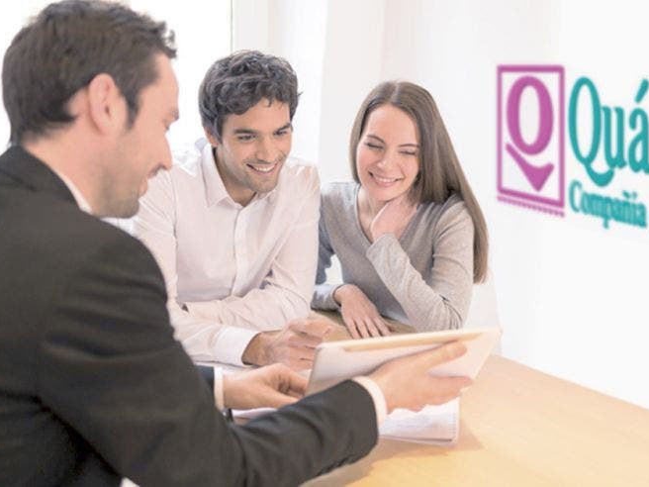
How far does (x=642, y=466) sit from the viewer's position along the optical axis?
147cm

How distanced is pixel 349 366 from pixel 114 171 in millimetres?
473

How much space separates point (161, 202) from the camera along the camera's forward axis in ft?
7.12

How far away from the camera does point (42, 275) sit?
1.00 m

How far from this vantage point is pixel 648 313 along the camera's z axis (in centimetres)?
310

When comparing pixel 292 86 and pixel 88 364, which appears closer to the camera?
pixel 88 364

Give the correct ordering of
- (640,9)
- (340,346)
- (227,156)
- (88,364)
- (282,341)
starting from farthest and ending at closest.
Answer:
(640,9), (227,156), (282,341), (340,346), (88,364)

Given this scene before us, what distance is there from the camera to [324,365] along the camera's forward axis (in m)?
1.38

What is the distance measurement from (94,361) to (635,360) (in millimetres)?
2562

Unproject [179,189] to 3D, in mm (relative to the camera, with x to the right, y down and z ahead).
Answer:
(-351, -131, 2205)

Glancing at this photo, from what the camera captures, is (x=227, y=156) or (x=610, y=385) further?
(x=610, y=385)

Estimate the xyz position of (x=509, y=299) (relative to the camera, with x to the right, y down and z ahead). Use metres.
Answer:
(0.75, 0.23, 3.64)

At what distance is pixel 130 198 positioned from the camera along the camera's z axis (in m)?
1.25

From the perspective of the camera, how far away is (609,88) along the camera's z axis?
10.2 feet

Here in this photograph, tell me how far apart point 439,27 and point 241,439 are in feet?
9.50

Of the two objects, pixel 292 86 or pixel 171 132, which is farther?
pixel 171 132

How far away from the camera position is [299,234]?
92.3 inches

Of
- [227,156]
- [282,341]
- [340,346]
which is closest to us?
[340,346]

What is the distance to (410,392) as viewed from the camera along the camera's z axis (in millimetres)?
1414

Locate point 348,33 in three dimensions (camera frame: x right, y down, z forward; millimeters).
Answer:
(105, -906, 3901)

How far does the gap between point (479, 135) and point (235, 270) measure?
1691 mm

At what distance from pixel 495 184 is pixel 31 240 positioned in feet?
9.18

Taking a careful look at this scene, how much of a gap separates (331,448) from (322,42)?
112 inches
